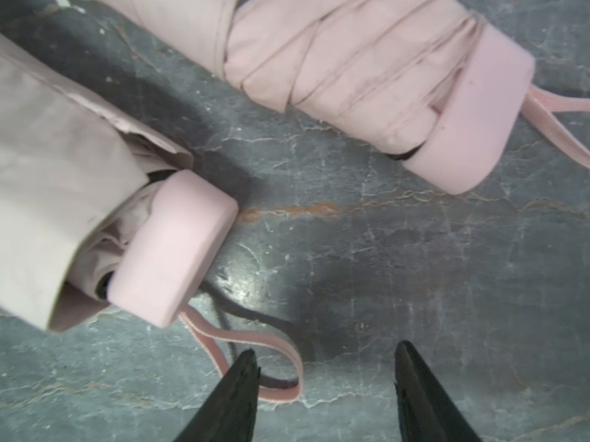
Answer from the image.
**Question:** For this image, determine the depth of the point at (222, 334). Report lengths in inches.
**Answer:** about 5 inches

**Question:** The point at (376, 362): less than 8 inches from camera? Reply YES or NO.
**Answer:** YES

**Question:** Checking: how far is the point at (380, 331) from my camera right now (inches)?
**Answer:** about 5 inches

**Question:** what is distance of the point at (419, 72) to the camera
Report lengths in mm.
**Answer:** about 77 millimetres

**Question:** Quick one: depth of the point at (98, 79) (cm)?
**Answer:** about 12 centimetres

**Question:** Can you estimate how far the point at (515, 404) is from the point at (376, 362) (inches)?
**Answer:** about 3 inches

